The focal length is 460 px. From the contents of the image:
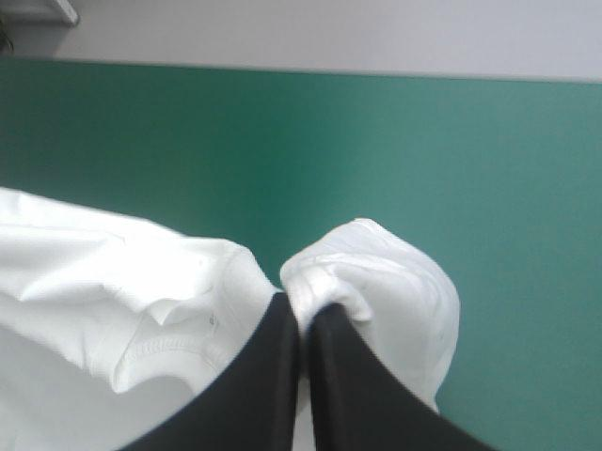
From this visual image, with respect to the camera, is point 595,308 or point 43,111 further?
point 43,111

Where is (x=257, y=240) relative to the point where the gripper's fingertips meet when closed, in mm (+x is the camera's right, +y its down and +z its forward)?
(-48, 8, 386)

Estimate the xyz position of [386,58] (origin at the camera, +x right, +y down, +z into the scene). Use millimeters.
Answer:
(124, -209, 671)

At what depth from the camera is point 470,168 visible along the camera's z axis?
1.728 ft

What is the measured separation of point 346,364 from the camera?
3.31 inches

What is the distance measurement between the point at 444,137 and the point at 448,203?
0.076 meters

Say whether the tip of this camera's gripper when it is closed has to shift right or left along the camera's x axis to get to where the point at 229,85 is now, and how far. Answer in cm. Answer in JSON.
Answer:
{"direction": "left", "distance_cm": 9.1}

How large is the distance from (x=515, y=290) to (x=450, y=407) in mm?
133

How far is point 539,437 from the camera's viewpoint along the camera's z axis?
398mm

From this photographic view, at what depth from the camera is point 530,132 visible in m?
0.525

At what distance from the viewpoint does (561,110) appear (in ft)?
1.727

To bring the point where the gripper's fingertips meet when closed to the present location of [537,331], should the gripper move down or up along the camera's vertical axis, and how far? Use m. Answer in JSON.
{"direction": "down", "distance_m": 0.089}

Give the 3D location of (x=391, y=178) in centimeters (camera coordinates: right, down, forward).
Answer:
(10.4, -2.9, 52.6)

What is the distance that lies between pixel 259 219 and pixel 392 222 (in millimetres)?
148

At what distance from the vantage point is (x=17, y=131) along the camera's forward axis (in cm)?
61.6

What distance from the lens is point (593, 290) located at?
1.486 feet

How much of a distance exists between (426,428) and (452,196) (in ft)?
1.589

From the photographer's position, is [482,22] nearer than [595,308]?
No

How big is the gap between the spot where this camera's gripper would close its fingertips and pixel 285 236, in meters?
0.383

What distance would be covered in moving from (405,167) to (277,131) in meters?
0.157

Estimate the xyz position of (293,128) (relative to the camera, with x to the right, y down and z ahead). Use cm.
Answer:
(-0.8, -9.1, 55.6)

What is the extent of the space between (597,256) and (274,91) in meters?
0.397

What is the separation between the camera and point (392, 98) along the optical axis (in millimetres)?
555

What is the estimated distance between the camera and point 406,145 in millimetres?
535
